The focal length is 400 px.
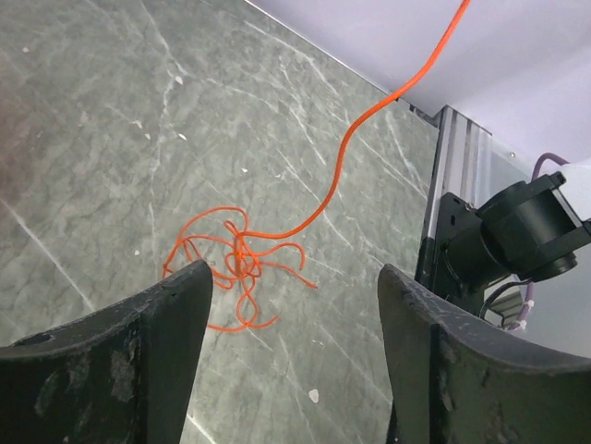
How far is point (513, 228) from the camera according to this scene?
1.139 feet

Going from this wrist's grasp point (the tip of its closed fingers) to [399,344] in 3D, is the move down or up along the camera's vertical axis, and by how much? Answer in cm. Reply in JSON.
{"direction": "down", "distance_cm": 1.7}

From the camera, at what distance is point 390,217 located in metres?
0.453

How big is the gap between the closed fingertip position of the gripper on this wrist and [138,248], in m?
0.212

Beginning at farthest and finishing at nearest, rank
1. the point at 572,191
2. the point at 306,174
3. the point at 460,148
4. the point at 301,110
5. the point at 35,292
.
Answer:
1. the point at 460,148
2. the point at 301,110
3. the point at 306,174
4. the point at 572,191
5. the point at 35,292

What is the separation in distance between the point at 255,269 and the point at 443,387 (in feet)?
0.927

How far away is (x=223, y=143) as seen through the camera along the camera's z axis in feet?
1.332

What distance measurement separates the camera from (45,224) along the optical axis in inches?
11.87

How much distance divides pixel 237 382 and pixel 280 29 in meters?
0.454

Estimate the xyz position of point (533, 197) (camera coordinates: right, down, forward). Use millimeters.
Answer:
(207, -21, 337)

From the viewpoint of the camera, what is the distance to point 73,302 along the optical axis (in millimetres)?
284

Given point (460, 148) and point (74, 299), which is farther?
point (460, 148)

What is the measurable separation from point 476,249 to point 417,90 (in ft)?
1.061

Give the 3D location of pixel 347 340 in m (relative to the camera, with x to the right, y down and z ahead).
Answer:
(0.047, 0.107, 0.355)

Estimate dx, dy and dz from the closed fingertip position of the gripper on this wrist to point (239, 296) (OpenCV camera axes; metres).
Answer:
(-0.046, 0.044, 0.186)

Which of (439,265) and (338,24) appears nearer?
(439,265)

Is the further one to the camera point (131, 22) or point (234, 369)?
point (131, 22)

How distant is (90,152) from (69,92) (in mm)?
67

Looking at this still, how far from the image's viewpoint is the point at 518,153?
642 millimetres

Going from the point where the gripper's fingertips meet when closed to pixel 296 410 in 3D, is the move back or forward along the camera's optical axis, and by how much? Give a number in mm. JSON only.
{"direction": "forward", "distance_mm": 160}

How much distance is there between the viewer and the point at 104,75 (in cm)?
38.7

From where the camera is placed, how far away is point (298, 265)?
1.221ft

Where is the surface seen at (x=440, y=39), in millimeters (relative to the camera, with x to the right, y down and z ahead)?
(204, -257, 552)

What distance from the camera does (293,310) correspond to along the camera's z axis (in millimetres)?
348

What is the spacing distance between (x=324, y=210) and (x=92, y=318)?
0.334 metres

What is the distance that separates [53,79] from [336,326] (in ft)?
1.109

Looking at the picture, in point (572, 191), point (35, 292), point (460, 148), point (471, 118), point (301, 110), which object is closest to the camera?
point (35, 292)
